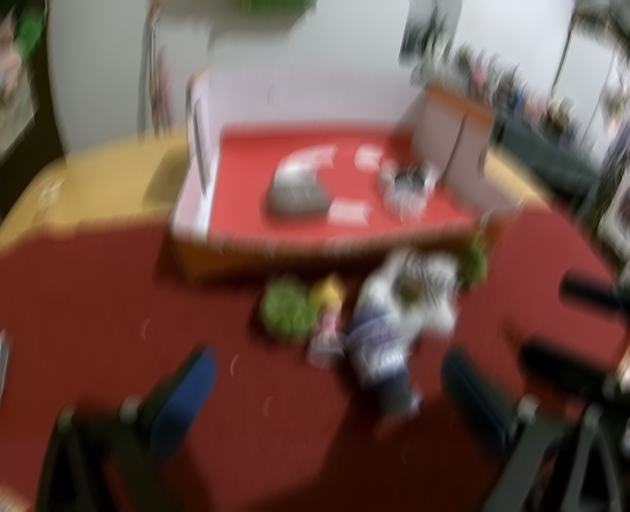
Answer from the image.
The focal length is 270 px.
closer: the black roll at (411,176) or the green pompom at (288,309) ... The green pompom.
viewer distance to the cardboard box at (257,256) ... 6.0 in.
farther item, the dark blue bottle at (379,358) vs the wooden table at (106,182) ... The wooden table.
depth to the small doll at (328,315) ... 6.0 in.
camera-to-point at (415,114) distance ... 12.5 in.
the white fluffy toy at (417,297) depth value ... 6.0 in.
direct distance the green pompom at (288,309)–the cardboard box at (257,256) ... 1.4 in.
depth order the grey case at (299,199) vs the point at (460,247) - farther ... The grey case at (299,199).
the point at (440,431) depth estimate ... 4.6 in.
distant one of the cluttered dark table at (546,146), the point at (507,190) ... The cluttered dark table at (546,146).
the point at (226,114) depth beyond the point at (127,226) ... 2.5 in.
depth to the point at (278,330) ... 5.5 in.
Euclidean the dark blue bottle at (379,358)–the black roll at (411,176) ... 7.8 in.
